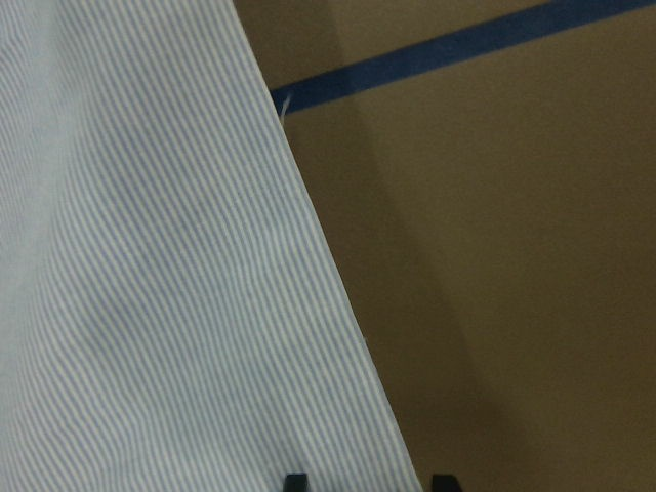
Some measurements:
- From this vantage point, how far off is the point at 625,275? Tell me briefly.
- It's roughly 6.1 in from the lens.
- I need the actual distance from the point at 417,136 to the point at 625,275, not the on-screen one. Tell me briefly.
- Just about 3.2 in.
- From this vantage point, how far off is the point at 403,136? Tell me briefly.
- Estimated at 6.4 in.
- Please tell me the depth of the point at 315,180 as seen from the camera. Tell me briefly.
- 6.7 in.
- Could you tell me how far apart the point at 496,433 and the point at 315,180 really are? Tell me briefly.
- ~4.3 in
